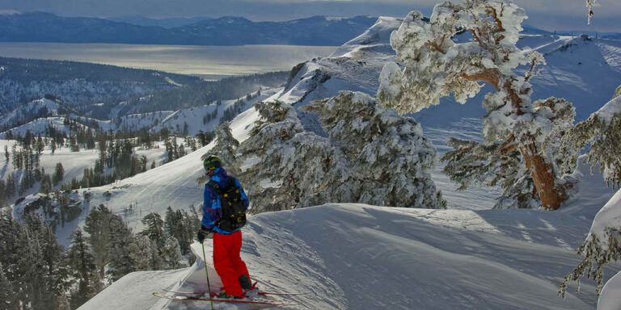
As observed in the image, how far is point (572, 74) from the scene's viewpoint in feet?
152

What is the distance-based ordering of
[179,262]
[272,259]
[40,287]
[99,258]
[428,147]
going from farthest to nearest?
[99,258] > [40,287] > [179,262] > [428,147] > [272,259]

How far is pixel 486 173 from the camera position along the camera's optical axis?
44.0ft

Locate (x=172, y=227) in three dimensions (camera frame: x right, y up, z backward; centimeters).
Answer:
(-2224, -1167, -5834)

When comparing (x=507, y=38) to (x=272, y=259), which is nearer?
(x=272, y=259)

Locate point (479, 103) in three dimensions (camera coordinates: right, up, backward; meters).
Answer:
(17.77, 5.41, -38.12)

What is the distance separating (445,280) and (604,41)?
7342cm

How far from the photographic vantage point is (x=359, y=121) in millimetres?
14320

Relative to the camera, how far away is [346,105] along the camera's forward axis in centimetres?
1464

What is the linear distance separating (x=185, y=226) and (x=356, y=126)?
5121 centimetres

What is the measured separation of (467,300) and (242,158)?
454 inches

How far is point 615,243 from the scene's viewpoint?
120 inches

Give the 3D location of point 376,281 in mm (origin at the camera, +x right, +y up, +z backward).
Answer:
(1013, -1945, -5559)

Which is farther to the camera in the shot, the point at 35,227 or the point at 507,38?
the point at 35,227

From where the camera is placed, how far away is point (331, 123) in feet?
52.1

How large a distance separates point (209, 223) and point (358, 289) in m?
2.38

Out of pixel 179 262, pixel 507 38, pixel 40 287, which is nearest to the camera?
pixel 507 38

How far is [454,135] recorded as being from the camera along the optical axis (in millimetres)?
30750

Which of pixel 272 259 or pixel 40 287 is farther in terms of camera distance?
pixel 40 287

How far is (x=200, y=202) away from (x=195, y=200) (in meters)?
0.93

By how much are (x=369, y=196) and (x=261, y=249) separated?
783 cm

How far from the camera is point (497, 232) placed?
7.91 metres

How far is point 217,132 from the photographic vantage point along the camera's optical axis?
17.0 meters
